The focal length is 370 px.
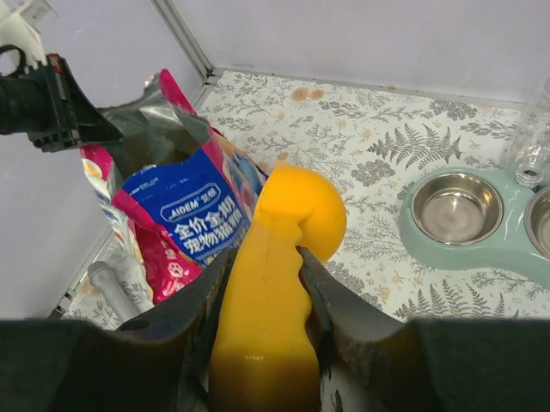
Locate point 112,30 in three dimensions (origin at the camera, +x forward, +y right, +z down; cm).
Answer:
(75.4, -33.5, -36.1)

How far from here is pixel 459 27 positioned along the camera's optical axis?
58.1cm

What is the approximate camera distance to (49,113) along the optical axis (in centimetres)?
39.2

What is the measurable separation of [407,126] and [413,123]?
13 millimetres

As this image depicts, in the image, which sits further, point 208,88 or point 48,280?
point 208,88

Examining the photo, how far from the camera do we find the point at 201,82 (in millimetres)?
994

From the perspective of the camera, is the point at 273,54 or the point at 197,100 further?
the point at 197,100

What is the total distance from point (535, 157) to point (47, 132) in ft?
1.955

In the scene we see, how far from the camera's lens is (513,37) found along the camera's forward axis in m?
0.557

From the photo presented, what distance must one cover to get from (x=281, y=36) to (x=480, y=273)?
578 mm

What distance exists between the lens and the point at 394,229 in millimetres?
604

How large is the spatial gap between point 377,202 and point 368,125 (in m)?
0.168

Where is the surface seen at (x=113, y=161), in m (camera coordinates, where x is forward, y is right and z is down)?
(0.436, -0.191, -0.052)

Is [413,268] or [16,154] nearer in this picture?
[413,268]

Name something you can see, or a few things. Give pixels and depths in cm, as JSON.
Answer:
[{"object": "bowl", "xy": [505, 253], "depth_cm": 49.6}, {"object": "orange scoop", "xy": [297, 207], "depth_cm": 17.7}]

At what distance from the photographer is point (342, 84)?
791 mm

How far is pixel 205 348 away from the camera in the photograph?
78 mm

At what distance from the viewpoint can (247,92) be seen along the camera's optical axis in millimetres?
875
